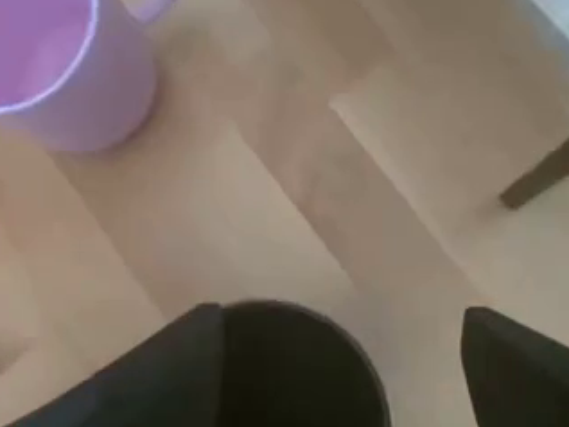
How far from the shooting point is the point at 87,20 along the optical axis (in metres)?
0.322

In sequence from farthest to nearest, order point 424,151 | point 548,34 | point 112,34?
point 424,151 → point 112,34 → point 548,34

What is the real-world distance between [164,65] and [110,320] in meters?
0.143

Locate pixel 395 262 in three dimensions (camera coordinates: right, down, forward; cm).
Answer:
(5.7, 2.6, 29.7)

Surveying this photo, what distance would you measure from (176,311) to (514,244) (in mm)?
178

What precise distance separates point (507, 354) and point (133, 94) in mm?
250

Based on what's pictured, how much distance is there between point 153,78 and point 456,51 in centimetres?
16.2

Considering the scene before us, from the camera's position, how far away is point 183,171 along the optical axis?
319mm

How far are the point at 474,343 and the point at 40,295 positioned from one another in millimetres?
277

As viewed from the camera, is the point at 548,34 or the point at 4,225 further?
the point at 4,225

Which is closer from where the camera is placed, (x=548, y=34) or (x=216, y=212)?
(x=548, y=34)

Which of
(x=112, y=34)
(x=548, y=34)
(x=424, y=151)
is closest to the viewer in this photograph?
(x=548, y=34)

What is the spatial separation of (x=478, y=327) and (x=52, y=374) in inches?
10.78

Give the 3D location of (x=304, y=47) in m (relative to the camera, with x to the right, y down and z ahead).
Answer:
(0.011, -0.090, 0.321)

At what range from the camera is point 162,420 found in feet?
0.221

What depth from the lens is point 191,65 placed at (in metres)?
0.328

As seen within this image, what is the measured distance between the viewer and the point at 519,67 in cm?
30.4

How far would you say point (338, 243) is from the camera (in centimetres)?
30.2

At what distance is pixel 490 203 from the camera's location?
0.295 meters

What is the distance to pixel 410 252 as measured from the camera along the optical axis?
0.973ft

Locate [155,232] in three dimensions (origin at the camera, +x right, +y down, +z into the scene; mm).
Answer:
(-70, 11, 316)

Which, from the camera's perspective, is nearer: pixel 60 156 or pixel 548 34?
pixel 548 34

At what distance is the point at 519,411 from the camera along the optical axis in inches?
3.30
